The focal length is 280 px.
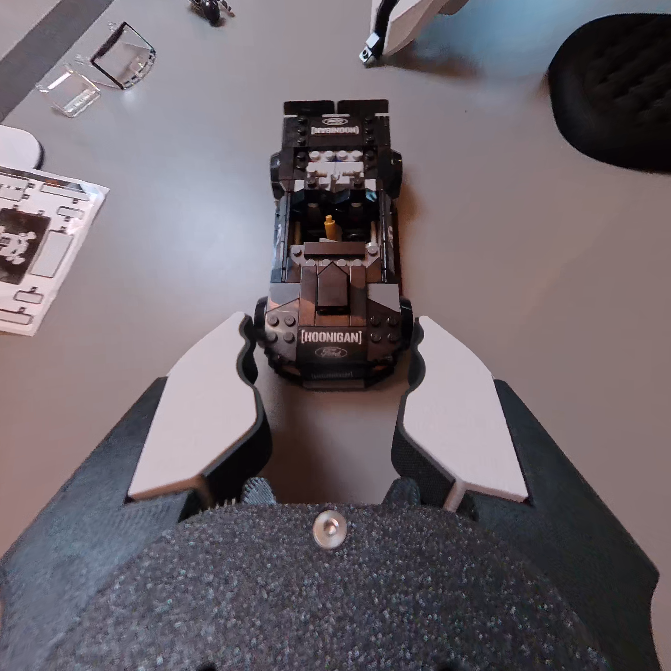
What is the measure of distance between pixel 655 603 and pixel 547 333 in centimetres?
12.4

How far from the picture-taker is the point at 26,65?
0.232 metres

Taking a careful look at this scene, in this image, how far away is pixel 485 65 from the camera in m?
0.219

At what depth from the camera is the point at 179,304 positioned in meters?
0.169

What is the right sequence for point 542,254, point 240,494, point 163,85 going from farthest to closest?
1. point 163,85
2. point 542,254
3. point 240,494

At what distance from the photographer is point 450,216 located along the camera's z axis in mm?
182

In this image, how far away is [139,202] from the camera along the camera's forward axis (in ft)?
0.626

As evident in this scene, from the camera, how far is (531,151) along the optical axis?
19.4 cm

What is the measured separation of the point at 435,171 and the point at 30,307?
0.884 feet

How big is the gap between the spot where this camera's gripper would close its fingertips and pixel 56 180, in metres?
0.216

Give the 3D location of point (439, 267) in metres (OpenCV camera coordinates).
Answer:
(0.063, -0.041, 0.172)

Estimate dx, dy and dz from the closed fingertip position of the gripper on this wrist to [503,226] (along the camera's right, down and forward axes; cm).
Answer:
(10.8, -6.0, 3.5)

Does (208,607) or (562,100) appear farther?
(562,100)

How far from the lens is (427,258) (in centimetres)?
17.4

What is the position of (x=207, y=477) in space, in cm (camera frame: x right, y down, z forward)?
(-2.8, 3.1, 6.0)

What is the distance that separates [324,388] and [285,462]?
0.042 m

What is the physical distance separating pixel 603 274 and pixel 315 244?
0.171 m

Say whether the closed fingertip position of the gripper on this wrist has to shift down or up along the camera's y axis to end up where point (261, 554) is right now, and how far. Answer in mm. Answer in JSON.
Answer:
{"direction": "down", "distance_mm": 45}

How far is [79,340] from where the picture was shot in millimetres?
164

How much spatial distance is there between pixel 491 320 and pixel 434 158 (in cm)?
12.1

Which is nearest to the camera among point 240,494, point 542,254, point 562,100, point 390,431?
point 240,494

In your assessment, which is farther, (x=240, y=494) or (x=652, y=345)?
(x=652, y=345)

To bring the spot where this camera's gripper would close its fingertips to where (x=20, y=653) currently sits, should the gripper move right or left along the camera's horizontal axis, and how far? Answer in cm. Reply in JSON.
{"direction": "left", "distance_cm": 4.2}

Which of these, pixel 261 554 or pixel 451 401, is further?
pixel 451 401

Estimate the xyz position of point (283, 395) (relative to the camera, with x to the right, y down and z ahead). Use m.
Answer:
(-0.028, 0.032, 0.153)

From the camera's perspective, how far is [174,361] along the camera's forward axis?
159mm

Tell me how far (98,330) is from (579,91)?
0.342 metres
